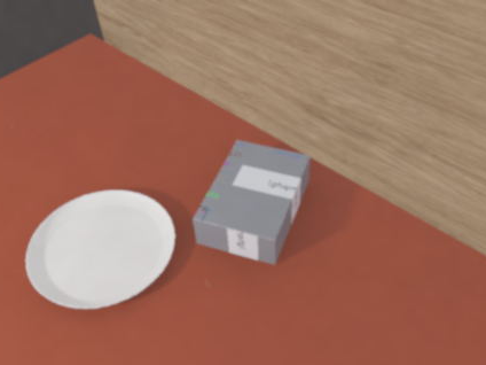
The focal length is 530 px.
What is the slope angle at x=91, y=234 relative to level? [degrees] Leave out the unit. 0
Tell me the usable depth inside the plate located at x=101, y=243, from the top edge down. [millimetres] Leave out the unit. 9
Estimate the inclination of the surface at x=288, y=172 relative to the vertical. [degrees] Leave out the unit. 90
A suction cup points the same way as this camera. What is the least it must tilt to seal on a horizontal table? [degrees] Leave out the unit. 45
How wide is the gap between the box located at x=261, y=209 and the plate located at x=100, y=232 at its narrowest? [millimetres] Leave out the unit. 22
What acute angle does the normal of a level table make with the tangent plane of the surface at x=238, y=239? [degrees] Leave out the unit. 0
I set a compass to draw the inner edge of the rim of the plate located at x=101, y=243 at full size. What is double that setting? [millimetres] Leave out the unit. 150
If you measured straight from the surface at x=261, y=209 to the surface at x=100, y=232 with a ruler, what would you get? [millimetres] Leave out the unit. 178
